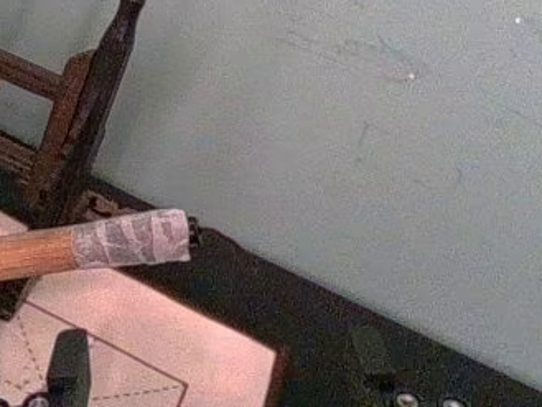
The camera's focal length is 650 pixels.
For this image, is the camera closer to the spot at pixel (259, 175) or not, when compared with the spot at pixel (252, 388)? Answer yes or no.
No.
Is the spot at pixel (38, 325) at a shallower depth than the spot at pixel (450, 356)? Answer yes or no.
Yes.
Quick one: the spot at pixel (443, 280) or the spot at pixel (114, 378), which is farther out from the camera?
The spot at pixel (443, 280).
